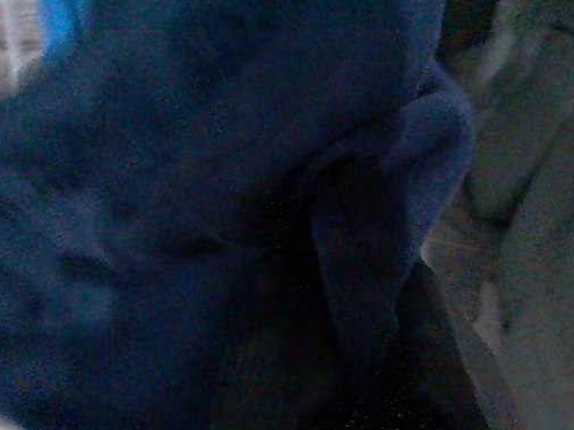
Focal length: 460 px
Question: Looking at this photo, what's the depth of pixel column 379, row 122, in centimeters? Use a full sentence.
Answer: From the lens, pixel column 379, row 122 is about 6.6 centimeters away.

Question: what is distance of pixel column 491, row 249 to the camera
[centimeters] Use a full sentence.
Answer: Measured from the camera, pixel column 491, row 249 is 91.9 centimeters away.

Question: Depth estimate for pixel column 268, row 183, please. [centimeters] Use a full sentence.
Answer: Measured from the camera, pixel column 268, row 183 is 7.1 centimeters away.

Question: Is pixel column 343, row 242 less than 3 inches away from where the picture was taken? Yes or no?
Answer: yes

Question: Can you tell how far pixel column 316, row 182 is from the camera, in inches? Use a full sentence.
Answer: The distance from the camera to pixel column 316, row 182 is 2.7 inches.

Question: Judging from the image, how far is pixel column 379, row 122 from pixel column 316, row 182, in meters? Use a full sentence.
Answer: The direct distance between pixel column 379, row 122 and pixel column 316, row 182 works out to 0.013 meters.

